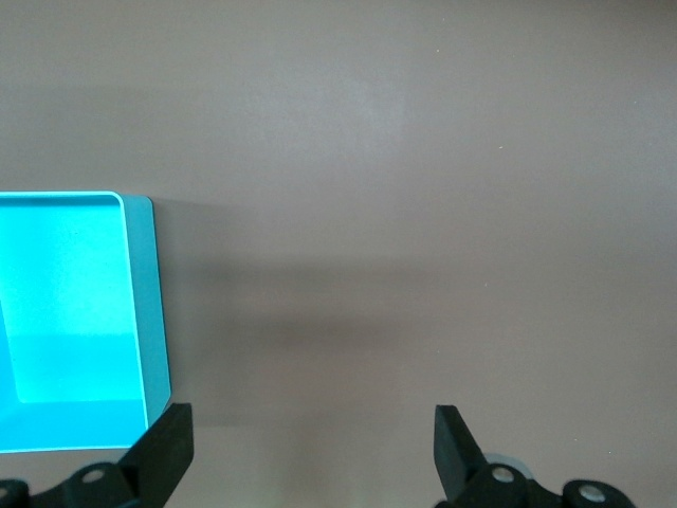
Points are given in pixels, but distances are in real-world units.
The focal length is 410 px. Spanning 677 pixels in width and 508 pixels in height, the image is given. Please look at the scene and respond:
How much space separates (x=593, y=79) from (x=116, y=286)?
0.709 meters

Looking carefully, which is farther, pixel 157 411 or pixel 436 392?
pixel 436 392

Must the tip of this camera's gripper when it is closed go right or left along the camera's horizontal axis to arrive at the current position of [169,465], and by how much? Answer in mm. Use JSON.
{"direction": "left", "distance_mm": 45}

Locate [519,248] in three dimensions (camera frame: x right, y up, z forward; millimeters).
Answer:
(256, 15, 587)

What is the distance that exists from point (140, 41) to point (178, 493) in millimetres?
671

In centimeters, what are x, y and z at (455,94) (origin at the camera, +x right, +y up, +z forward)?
(14.9, 21.5, 53.5)

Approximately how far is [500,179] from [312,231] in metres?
0.269

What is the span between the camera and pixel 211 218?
1.840ft

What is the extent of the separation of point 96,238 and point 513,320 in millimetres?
608

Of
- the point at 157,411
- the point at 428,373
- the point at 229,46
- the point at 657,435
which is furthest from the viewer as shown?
the point at 657,435

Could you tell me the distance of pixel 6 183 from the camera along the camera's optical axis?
540 millimetres

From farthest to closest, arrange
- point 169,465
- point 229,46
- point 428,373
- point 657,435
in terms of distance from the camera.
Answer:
point 657,435
point 428,373
point 229,46
point 169,465

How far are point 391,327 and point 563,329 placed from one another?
0.263 meters

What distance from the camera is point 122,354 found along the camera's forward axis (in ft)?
1.967

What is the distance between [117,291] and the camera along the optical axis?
1.896ft

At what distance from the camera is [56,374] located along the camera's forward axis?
23.64 inches

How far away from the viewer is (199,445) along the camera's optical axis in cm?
64.1

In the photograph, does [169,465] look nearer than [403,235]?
Yes

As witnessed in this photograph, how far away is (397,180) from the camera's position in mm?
558

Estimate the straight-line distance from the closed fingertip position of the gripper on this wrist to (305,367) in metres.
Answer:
0.466

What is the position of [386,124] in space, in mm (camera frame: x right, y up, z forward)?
(59, 177, 541)

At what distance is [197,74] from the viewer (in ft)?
1.701

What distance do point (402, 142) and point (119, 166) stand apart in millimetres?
378

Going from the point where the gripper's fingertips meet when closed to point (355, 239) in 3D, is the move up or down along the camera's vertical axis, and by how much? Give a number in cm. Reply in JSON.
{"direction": "up", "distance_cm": 8.9}

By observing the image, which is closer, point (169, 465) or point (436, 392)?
point (169, 465)

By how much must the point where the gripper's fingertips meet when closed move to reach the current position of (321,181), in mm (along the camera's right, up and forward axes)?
(-18, 166, 391)

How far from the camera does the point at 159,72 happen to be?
1.693 feet
